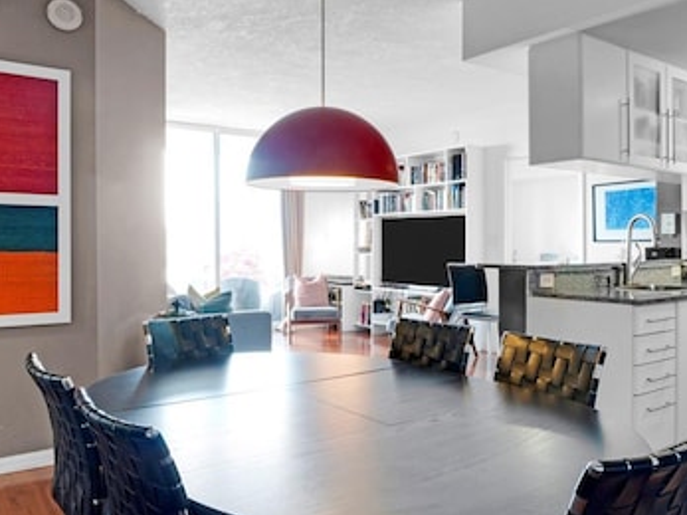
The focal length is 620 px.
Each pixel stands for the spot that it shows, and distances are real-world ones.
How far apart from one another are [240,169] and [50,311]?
4768 mm

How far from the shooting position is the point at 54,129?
326 centimetres

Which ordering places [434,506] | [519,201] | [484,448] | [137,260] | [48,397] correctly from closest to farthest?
1. [434,506]
2. [484,448]
3. [48,397]
4. [137,260]
5. [519,201]

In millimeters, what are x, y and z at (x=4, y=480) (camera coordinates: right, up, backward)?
(-1646, -1084, -3032)

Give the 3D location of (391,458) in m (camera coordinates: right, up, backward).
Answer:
(0.10, -0.42, -1.30)

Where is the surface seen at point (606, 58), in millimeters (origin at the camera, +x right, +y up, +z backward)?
(1389, 1049, -3256)

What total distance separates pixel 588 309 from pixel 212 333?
1911mm

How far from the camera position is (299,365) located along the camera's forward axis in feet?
7.64

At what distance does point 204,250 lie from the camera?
24.6 ft

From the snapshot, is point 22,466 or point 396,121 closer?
point 22,466

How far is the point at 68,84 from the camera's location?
3.30m

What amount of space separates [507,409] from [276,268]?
6.81m

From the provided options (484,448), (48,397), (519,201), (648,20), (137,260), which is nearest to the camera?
(484,448)

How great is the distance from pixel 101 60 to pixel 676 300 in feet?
11.0

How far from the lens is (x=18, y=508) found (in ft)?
8.85

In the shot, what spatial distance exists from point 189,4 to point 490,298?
11.3 ft

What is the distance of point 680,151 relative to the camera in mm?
3725

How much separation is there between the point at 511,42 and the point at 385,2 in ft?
2.57

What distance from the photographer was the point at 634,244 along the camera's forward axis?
553 cm

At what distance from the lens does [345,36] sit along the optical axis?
4203 mm

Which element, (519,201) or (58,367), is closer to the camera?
(58,367)

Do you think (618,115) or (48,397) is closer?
(48,397)

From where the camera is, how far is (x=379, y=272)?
7606 millimetres
